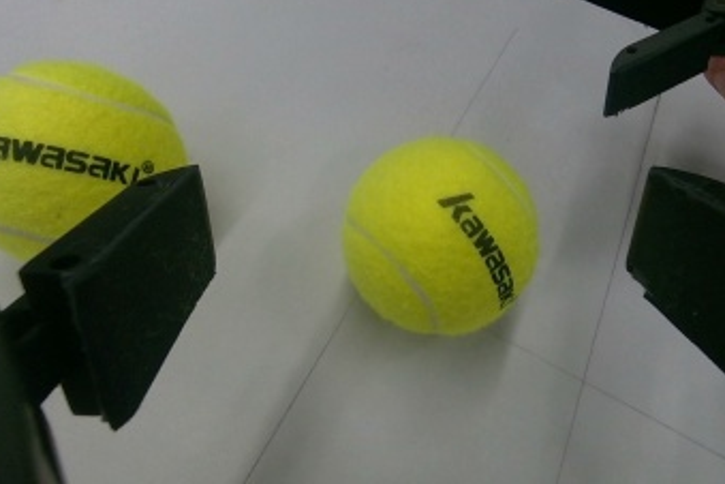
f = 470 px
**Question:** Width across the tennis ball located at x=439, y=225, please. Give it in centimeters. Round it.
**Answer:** 6 centimetres.

